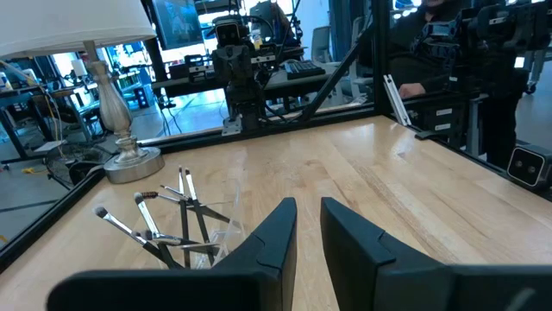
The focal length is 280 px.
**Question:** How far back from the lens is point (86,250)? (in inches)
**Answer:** 15.6in.

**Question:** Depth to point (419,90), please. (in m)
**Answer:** 0.840m, roughly.

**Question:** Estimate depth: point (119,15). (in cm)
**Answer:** Point (119,15) sits about 48.7cm away.

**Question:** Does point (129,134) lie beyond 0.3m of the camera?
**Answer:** yes

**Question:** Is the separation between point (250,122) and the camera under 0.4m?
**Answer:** no

